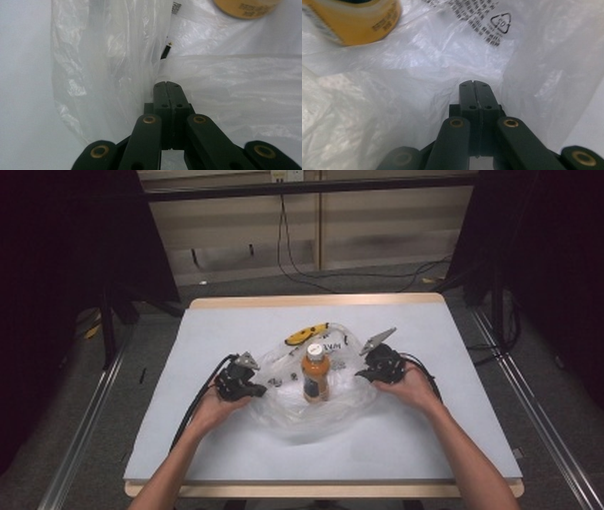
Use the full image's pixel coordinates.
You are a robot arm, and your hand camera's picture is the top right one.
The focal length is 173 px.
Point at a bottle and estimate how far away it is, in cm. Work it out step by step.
Position in the image: (349, 17)
Opposite edges: (309, 17), (399, 17)
Span in pixels = 399 - 309 = 90 px
True span: about 5.7 cm
Depth = focal length * true span / span in pixels = 173 * 5.7 / 90 = 11.0 cm
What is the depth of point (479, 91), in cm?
9.4
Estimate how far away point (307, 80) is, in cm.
9.4
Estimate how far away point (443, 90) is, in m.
0.12
